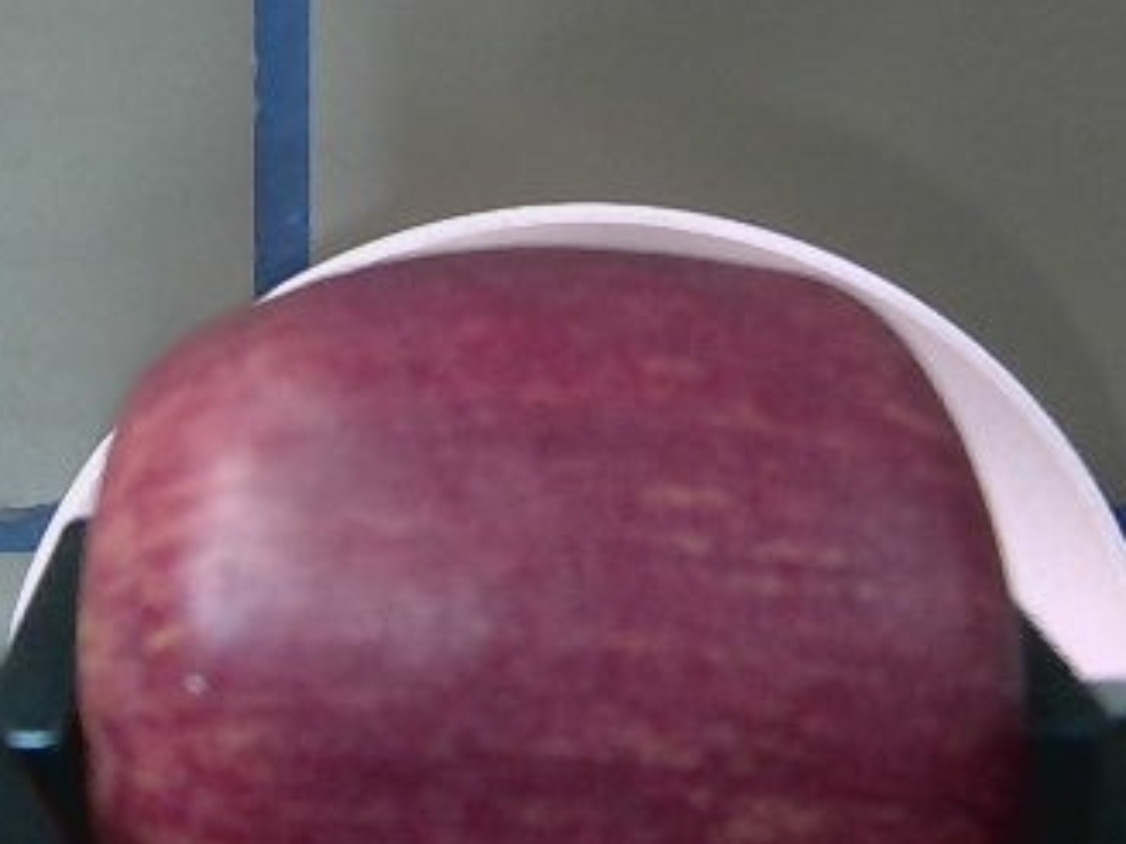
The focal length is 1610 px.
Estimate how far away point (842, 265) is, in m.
0.260
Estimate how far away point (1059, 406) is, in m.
0.287
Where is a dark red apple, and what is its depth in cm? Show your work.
Pixel: (547, 619)
Endpoints: (80, 639), (1017, 639)
Span in the image = 1017 - 80 = 937 px
Actual span: about 6.7 cm
Depth = focal length * actual span / span in the image = 1610 * 6.7 / 937 = 11.5 cm
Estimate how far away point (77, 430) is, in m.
0.289
